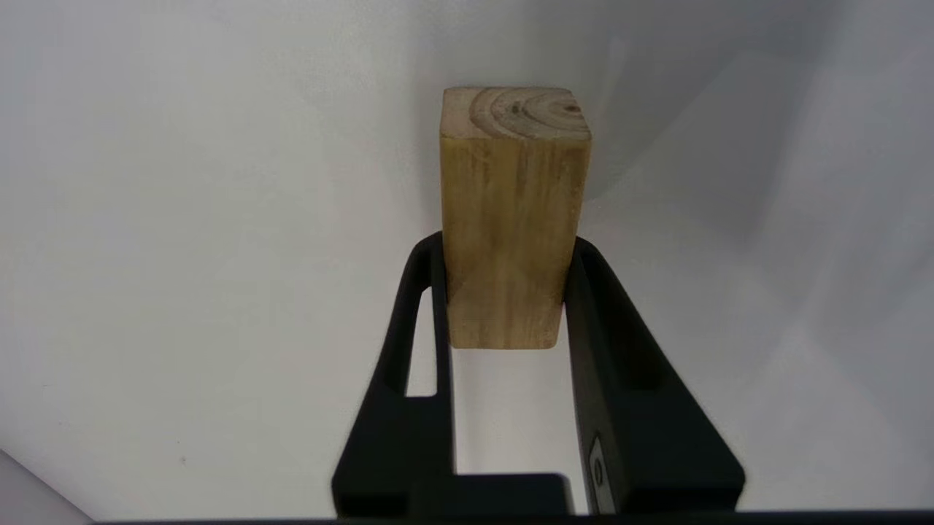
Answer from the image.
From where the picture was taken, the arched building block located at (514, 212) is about nine centimetres away.
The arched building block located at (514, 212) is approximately three centimetres in width.
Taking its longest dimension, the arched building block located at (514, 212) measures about six centimetres.
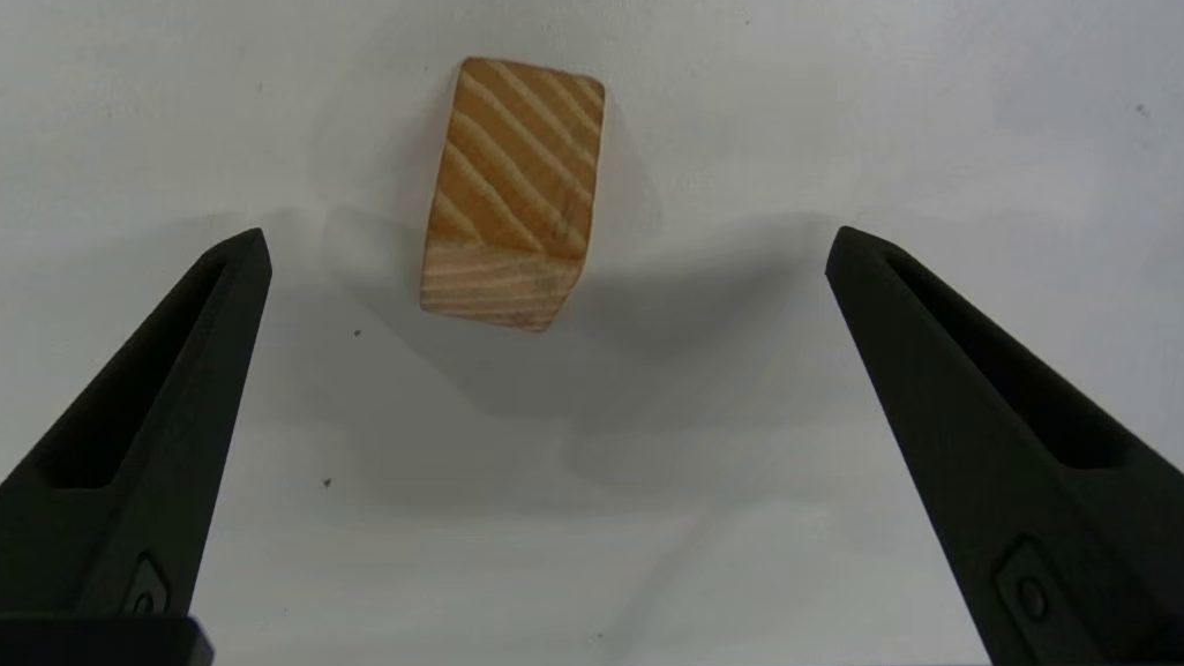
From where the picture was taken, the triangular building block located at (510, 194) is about twelve centimetres away.
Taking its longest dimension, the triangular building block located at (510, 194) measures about five centimetres.
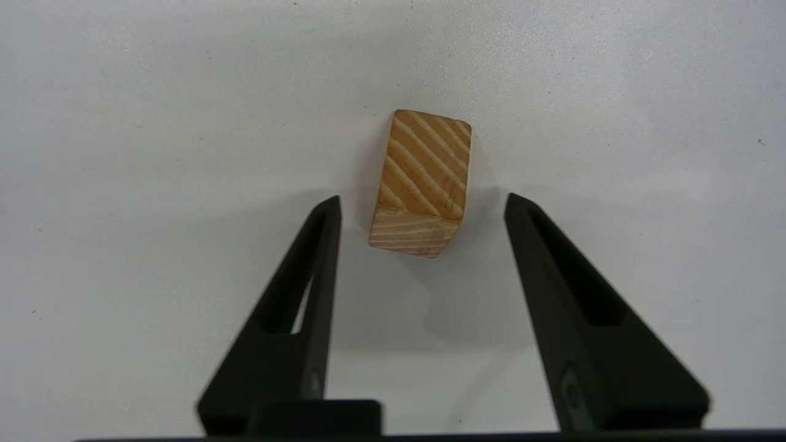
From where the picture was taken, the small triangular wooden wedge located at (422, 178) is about twelve centimetres away.
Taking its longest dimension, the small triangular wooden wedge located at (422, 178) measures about five centimetres.
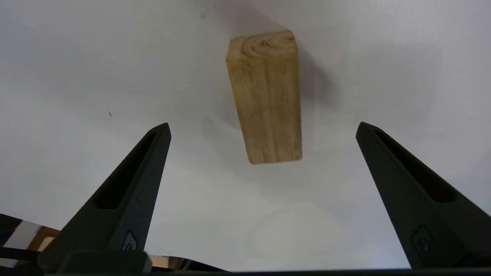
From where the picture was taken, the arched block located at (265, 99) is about eleven centimetres away.
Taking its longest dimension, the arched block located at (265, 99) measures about six centimetres.
